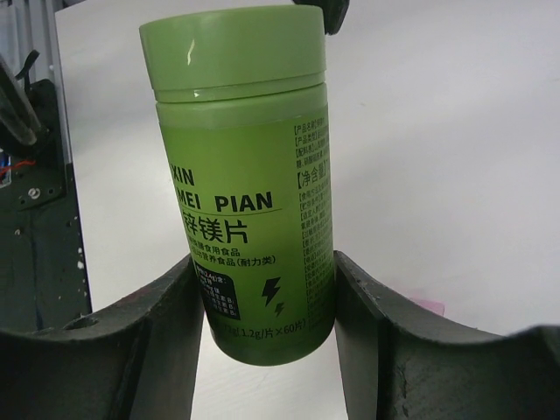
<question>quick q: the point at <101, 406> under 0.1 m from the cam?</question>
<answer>yes</answer>
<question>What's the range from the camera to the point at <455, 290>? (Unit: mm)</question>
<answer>Its depth is about 340 mm.</answer>
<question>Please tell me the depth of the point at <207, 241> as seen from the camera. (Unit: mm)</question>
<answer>Roughly 100 mm.</answer>
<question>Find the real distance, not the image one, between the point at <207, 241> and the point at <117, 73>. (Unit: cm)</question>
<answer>50.0 cm or so.</answer>
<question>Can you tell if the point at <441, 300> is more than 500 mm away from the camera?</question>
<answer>no</answer>
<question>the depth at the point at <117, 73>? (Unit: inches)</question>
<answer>The point at <117, 73> sits about 19.6 in away.</answer>
